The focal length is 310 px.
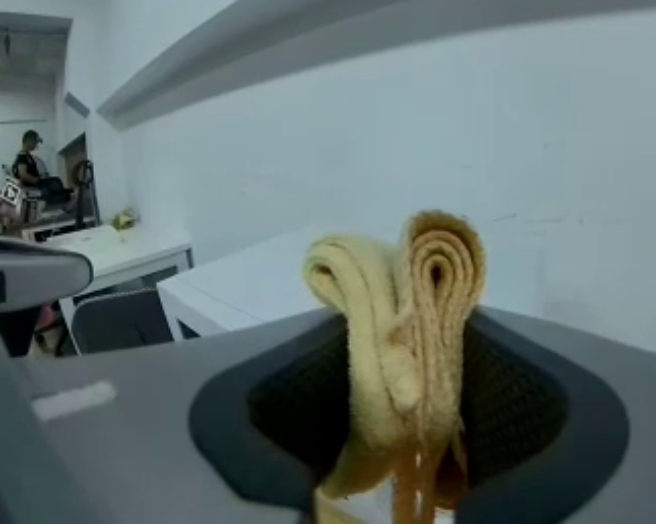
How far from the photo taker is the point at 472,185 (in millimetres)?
499

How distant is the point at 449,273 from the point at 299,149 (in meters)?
0.74

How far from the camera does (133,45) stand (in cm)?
106.6

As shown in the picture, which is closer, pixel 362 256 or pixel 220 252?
pixel 362 256

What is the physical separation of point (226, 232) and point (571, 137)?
3.594ft

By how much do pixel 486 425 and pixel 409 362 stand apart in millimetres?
34

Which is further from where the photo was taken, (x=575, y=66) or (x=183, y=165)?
(x=183, y=165)

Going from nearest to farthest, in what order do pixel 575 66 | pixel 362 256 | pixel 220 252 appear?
1. pixel 362 256
2. pixel 575 66
3. pixel 220 252

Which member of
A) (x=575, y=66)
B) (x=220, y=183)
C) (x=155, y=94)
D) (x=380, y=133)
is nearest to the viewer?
(x=575, y=66)

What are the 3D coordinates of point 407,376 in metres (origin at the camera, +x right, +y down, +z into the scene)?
(0.024, 0.038, 0.101)

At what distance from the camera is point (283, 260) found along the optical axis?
0.47 m

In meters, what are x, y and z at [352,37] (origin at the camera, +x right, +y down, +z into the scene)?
(0.031, -0.482, 0.553)

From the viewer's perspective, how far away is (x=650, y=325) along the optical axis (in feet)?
1.21

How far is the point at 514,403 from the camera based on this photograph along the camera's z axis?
0.258 feet

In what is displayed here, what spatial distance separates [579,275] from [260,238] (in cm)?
86.1

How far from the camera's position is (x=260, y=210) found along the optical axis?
0.96 meters

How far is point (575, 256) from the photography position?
418 millimetres

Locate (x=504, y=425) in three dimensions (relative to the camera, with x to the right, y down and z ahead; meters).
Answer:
(0.049, 0.053, 0.084)

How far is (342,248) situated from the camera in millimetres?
106

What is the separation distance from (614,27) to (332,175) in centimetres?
65.1

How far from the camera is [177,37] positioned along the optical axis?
764 mm

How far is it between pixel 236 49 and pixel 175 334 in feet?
2.78

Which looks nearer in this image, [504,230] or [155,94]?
[504,230]
